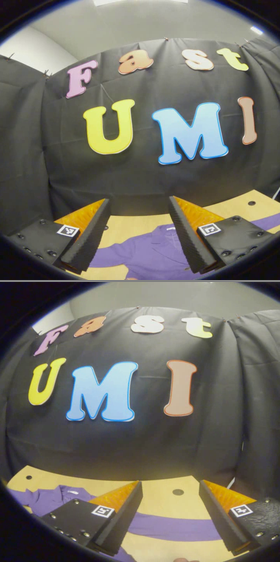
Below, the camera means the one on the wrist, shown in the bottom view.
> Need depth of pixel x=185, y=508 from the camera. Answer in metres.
approximately 0.346 metres
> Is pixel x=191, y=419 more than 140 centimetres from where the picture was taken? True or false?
false
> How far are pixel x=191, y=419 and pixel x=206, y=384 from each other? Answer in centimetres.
approximately 23.3 centimetres
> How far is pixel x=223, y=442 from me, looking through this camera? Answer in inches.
approximately 21.5 inches
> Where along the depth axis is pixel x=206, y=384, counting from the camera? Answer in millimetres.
approximately 552 millimetres
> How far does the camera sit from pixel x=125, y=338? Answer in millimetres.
approximately 528 millimetres
